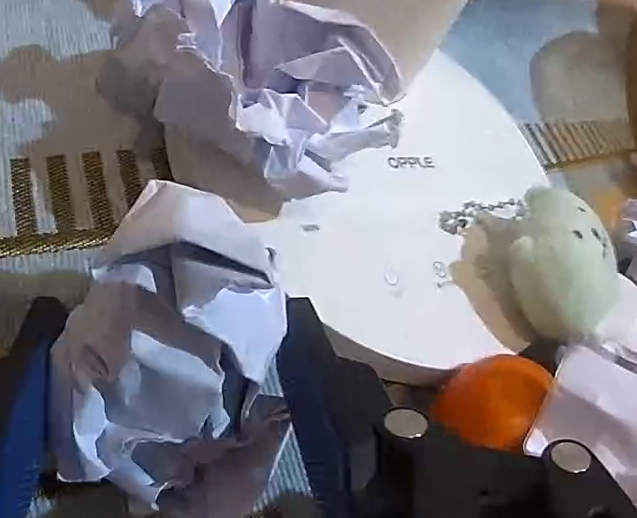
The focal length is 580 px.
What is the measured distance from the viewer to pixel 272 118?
4.42 inches

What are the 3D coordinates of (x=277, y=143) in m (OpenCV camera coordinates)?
(-0.008, -0.023, 0.112)

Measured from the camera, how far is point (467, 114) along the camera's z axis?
0.219 m

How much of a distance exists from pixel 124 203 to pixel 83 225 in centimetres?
1.4

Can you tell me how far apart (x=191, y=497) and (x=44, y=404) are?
3.6cm

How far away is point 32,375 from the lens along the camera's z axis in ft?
0.282

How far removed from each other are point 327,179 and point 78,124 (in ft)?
0.249

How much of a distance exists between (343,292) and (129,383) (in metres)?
0.069

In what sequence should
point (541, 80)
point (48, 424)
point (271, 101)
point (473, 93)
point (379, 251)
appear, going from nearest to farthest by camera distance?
1. point (48, 424)
2. point (271, 101)
3. point (379, 251)
4. point (473, 93)
5. point (541, 80)

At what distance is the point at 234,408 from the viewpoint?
99 millimetres

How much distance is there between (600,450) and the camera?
11.3cm

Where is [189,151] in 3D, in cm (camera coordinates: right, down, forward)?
(-3.4, -2.8, 14.6)

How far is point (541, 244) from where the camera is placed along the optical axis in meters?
0.157

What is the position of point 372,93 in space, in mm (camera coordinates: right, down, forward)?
(14, -39, 135)

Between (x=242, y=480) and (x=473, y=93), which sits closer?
(x=242, y=480)

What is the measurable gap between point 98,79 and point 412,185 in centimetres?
10.5

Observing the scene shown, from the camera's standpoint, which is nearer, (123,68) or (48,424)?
(48,424)

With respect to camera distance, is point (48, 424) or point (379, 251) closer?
point (48, 424)

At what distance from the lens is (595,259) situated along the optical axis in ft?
0.525

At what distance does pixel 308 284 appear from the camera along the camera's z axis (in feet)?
0.466

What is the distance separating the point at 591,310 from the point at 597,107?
0.230 m

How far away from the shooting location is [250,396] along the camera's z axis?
0.100m

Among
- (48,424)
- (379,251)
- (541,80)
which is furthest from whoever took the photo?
(541,80)
